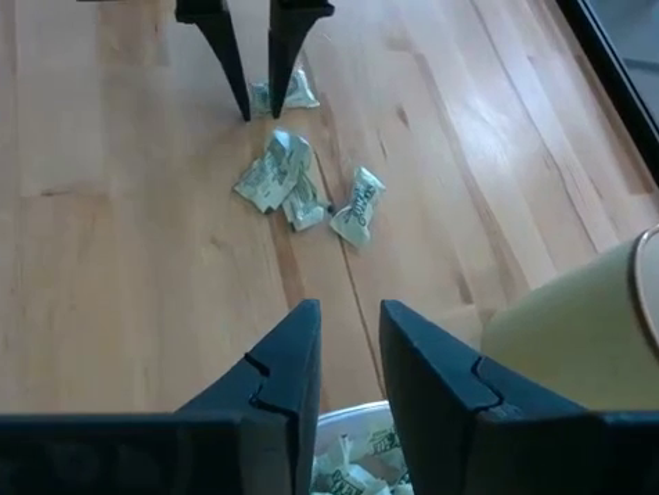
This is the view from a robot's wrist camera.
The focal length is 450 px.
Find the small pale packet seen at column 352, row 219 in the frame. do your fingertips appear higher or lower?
lower
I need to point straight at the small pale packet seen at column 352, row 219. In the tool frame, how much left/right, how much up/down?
right by 1.1cm and down by 2.9cm
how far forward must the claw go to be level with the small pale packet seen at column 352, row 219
17.9cm
